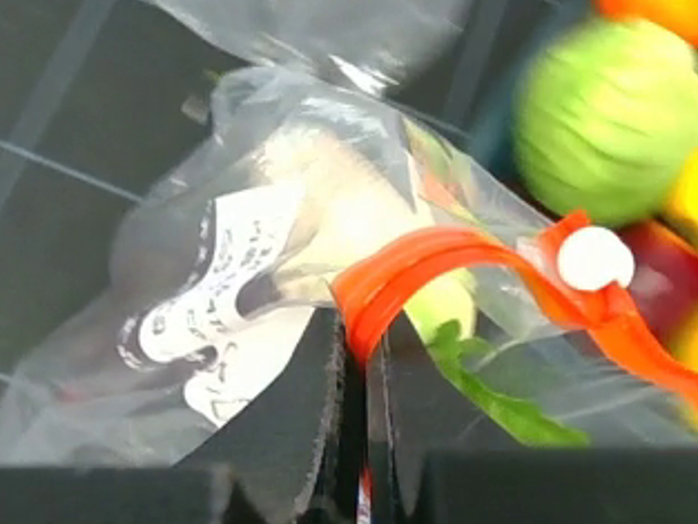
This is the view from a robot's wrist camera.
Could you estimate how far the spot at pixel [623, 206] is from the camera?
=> 408 mm
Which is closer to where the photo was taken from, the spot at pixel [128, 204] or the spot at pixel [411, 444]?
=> the spot at pixel [411, 444]
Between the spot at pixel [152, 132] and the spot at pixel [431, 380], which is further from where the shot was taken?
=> the spot at pixel [152, 132]
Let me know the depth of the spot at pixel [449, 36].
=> 515 mm
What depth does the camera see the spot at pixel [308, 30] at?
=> 484 mm
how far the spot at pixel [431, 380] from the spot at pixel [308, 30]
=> 403 mm
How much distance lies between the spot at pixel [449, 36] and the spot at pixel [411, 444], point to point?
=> 457 mm
